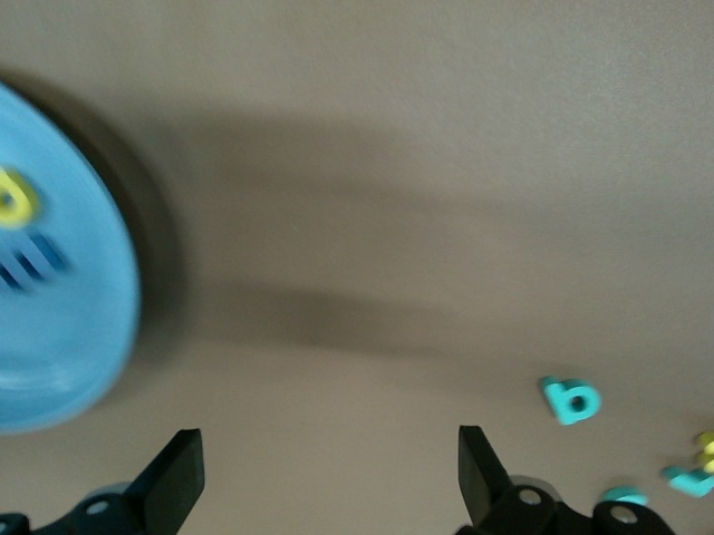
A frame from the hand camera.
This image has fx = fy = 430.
Q: wrist camera vertical offset from the gripper axis to the blue plate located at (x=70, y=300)
A: Nudge it 1.6 in up.
Q: In gripper-forward terms, how far away is the blue plate from the tips?
A: Still 3.0 in.
Q: In which lateral direction, left or right, does the blue plate sit relative to the gripper?
A: Should be left.
